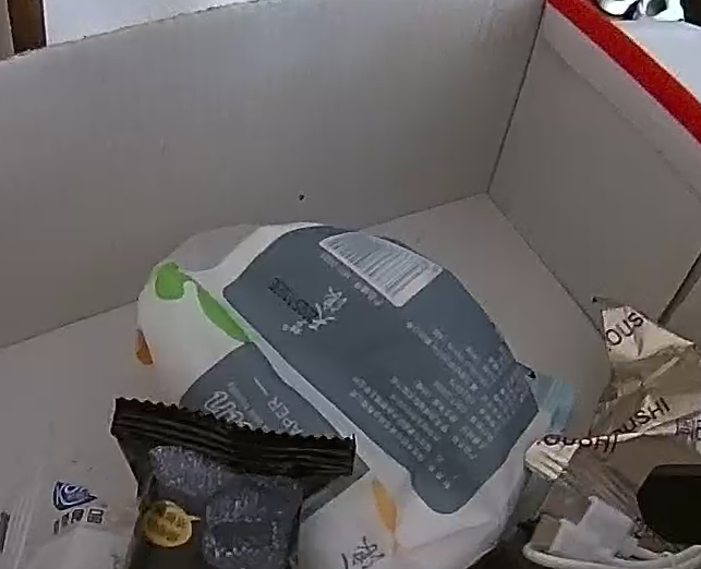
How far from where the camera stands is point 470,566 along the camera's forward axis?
0.223 meters

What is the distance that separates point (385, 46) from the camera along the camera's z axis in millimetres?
261

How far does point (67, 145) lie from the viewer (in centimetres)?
22.1

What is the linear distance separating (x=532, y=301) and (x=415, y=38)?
0.114 metres

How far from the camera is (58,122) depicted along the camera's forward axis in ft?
0.704

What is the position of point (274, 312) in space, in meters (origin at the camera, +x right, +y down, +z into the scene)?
(-0.022, 0.008, 0.230)

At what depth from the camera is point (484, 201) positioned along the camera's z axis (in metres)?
0.350

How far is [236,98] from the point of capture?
0.244 meters

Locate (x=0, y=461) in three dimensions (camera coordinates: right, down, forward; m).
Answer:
(-0.110, 0.055, 0.236)

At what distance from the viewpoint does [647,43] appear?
19.42 inches

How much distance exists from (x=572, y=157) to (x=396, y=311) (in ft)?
0.378

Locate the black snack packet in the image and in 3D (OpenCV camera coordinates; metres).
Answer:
(221, 556), at (-0.026, 0.055, 0.158)

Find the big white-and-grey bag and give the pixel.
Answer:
[341, 392]

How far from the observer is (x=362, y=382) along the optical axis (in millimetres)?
220

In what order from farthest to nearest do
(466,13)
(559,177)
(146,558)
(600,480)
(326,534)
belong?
(559,177) > (466,13) > (600,480) > (326,534) > (146,558)

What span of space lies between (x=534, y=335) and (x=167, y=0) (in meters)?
0.912

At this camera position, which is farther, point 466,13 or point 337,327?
point 466,13

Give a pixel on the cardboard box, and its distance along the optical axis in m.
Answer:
[101,131], 0.225 m

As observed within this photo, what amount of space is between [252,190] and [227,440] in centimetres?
11.9
